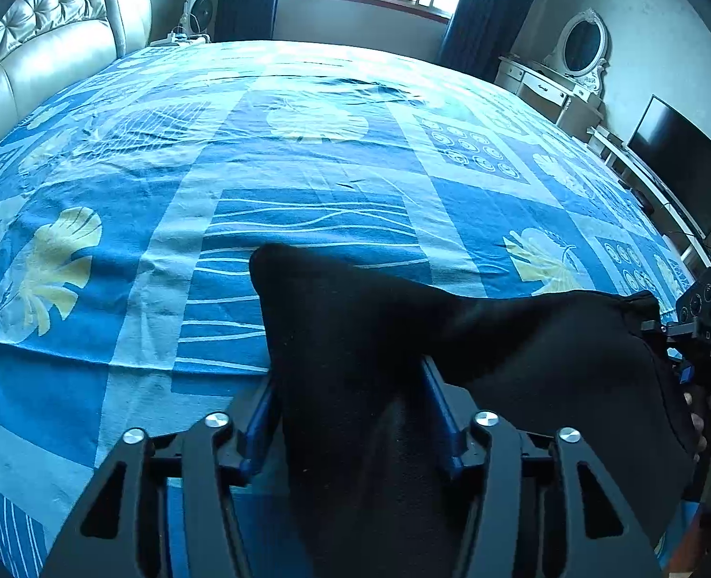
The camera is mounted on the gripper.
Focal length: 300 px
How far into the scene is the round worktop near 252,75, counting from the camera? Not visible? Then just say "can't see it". can't see it
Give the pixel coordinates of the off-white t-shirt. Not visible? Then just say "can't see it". can't see it
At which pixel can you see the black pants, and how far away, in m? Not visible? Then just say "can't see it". 352,344, 0.118 m
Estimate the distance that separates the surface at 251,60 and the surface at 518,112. Around 0.813 m.
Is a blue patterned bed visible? Yes.
